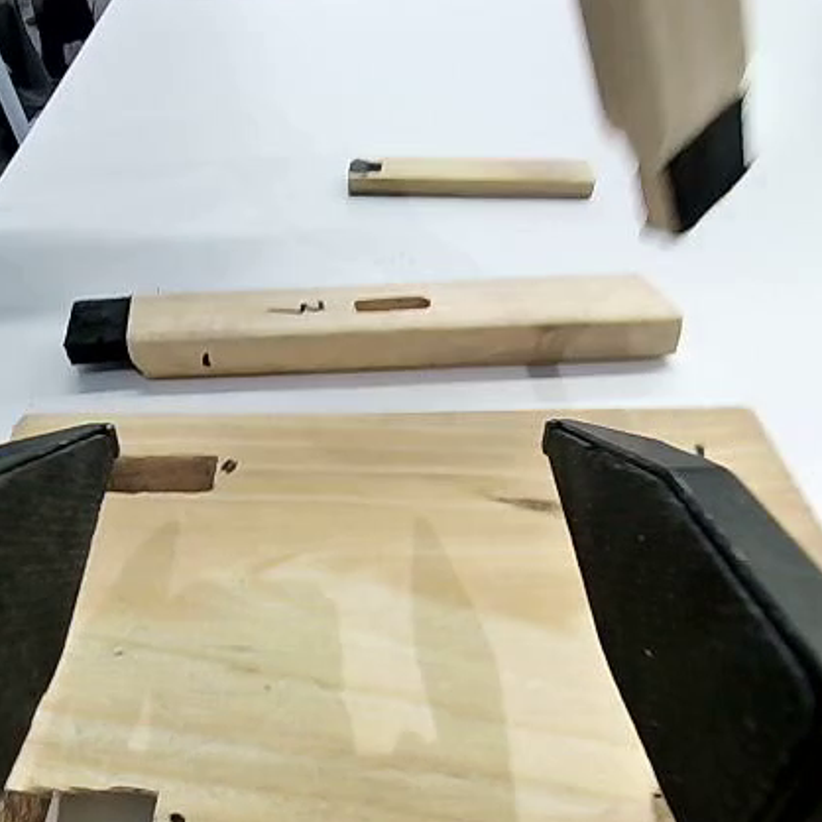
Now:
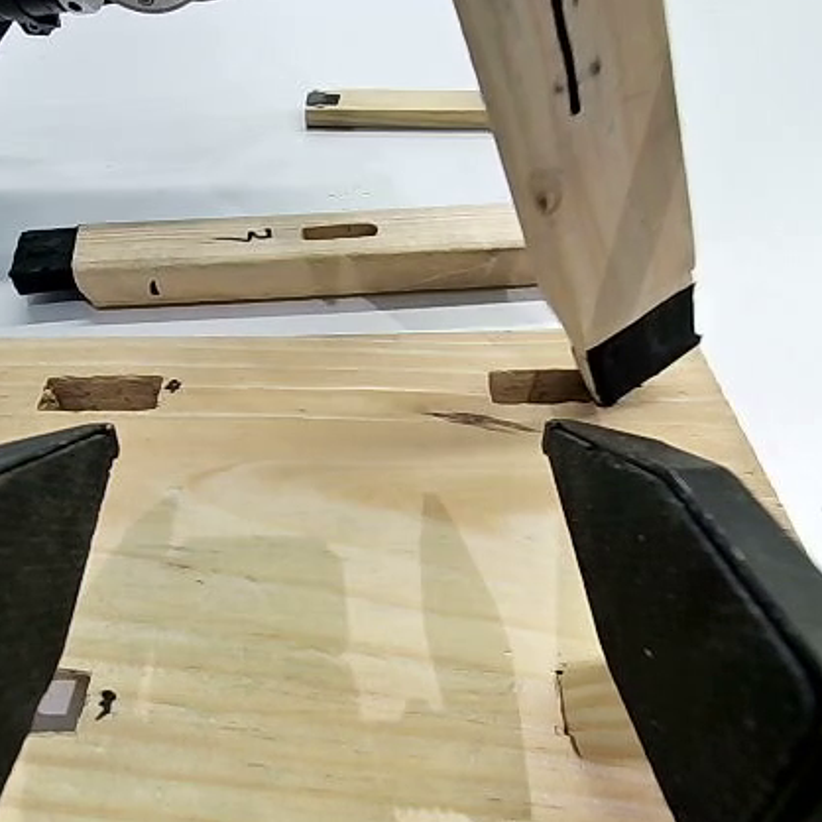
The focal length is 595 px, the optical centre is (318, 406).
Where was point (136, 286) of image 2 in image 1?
[189, 357]
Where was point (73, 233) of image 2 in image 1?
[126, 303]
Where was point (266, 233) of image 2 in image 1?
[318, 305]
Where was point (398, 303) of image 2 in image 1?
[454, 380]
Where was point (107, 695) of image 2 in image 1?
[175, 819]
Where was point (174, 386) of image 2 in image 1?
[229, 466]
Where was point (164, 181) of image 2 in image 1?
[210, 248]
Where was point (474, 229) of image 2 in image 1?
[530, 303]
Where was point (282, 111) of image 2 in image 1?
[325, 180]
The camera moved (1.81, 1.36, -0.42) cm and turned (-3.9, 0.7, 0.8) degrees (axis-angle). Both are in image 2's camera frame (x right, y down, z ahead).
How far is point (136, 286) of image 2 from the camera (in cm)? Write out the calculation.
In image 1: (189, 357)
Lens distortion: small
Corrected for the turn = (189, 357) rotated by (3.9, -0.7, -0.8) degrees = (179, 318)
Disparity in x = 179 − 136 = 43 px
Pixels from centre = 179 − 318 = -139 px
Depth = (focal length × move right − pixels from centre × move ahead) ÷ disparity = (595 × 1.81 − (-139) × (-0.42)) ÷ 43 = (1076.95 − 58.38) ÷ 43 = 1018.57 ÷ 43 = 23.7 cm
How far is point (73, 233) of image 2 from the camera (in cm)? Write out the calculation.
In image 1: (126, 303)
Lens distortion: small
Corrected for the turn = (126, 303) rotated by (3.9, -0.7, -0.8) degrees = (113, 263)
Disparity in x = 113 − 73 = 40 px
Pixels from centre = 113 − 318 = -205 px
Depth = (focal length × move right − pixels from centre × move ahead) ÷ disparity = (595 × 1.81 − (-205) × (-0.42)) ÷ 40 = (1076.95 − 86.1) ÷ 40 = 990.85 ÷ 40 = 24.8 cm
